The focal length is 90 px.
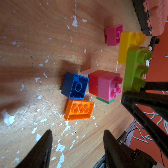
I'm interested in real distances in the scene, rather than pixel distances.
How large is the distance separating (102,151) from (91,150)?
8.6 centimetres

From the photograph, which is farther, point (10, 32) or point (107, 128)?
point (107, 128)

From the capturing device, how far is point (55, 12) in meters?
0.11

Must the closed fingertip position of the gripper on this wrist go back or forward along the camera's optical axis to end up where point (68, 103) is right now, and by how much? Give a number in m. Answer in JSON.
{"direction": "forward", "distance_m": 0.054}

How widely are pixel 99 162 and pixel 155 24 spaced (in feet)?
1.50

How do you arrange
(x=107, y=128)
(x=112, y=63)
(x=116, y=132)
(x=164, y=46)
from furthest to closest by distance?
(x=164, y=46) > (x=116, y=132) > (x=107, y=128) > (x=112, y=63)

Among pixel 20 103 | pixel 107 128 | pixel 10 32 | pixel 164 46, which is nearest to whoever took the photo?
pixel 10 32

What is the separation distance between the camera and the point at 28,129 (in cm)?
11.7

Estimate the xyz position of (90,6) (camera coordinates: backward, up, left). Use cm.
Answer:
(-14.8, 11.5, -1.0)

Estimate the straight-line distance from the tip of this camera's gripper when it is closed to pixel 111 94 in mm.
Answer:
71

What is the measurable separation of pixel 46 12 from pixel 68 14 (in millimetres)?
31

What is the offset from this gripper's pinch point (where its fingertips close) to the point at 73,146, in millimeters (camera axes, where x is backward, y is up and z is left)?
(-101, -72, 16)

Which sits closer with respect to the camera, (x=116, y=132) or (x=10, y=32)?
(x=10, y=32)

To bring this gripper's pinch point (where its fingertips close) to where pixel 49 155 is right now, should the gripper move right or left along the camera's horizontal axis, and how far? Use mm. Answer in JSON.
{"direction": "left", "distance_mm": 26}

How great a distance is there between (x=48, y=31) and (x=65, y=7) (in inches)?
1.54

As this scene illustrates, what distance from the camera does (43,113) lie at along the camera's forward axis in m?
0.13

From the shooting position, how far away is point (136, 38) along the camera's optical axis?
114 mm

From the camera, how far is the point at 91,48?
0.17 meters

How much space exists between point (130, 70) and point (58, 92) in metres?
0.10

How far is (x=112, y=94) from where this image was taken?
13.8cm

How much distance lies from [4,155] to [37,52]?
0.12 m

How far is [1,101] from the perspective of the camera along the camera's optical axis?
0.09m

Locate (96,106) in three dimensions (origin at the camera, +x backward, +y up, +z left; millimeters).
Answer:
(-232, -51, -29)

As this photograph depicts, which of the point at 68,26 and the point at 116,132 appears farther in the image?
the point at 116,132

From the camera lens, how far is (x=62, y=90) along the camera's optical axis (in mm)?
134

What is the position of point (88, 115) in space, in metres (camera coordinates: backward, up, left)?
(-0.193, -0.060, -0.009)

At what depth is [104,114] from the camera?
0.28 m
